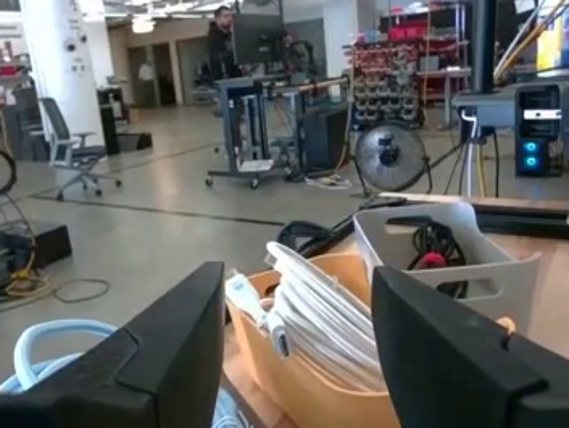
How far does the bins @ (299, 352) sit from the gripper fingertips? Answer in cm.
Answer:
27.1 centimetres.
